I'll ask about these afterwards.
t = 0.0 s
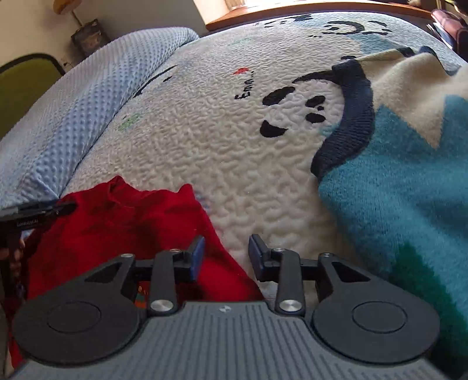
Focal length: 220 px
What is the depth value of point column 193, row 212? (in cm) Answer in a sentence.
Measured from the camera, point column 193, row 212 is 16.6 centimeters away.
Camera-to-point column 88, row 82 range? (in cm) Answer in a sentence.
Point column 88, row 82 sits 51.8 centimeters from the camera.
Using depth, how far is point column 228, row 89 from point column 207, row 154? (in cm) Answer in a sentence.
Point column 207, row 154 lies at a distance from point column 228, row 89 of about 15.0 centimeters.
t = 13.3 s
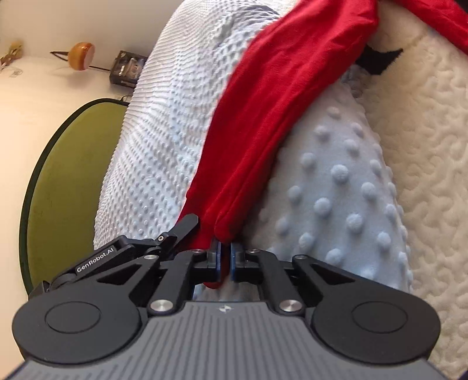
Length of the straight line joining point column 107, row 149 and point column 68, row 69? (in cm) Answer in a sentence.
A string stretched from point column 107, row 149 to point column 68, row 69 would measure 94.4 centimeters.
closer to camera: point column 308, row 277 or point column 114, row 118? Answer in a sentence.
Comparing how far point column 308, row 277 and point column 114, row 118 are from the camera, the nearer is point column 308, row 277.
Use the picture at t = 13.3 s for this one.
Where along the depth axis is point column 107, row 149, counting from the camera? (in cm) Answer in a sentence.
The range from the camera to point column 107, row 149 is 112.5 centimeters.
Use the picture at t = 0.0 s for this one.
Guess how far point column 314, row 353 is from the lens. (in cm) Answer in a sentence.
The distance between the lens and point column 314, row 353 is 3.8 centimeters.
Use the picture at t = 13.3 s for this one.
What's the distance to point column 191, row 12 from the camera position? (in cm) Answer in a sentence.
The depth of point column 191, row 12 is 55.7 centimeters.
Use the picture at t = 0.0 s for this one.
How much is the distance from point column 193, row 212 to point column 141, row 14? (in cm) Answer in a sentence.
The direct distance between point column 193, row 212 and point column 141, row 14 works out to 169.1 centimeters.
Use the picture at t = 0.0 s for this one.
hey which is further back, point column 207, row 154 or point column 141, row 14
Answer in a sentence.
For point column 207, row 154 versus point column 141, row 14, the deeper object is point column 141, row 14.
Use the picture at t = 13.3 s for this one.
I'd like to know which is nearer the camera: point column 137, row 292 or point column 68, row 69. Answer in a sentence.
Depth-wise, of point column 137, row 292 and point column 68, row 69, the nearer is point column 137, row 292.
